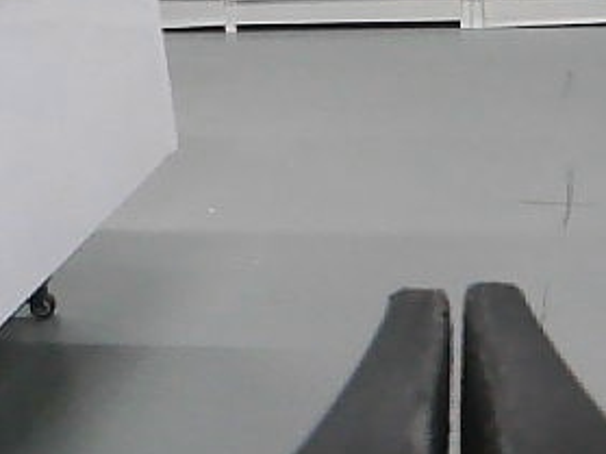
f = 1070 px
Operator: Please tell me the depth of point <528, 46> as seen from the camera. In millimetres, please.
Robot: 3504 millimetres
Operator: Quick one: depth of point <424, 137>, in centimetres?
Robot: 284.0 centimetres
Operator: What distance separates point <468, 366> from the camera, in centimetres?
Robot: 10.7 centimetres
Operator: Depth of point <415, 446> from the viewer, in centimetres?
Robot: 8.6 centimetres
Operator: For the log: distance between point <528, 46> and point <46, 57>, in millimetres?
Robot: 2278 millimetres
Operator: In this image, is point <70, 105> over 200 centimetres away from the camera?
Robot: nope
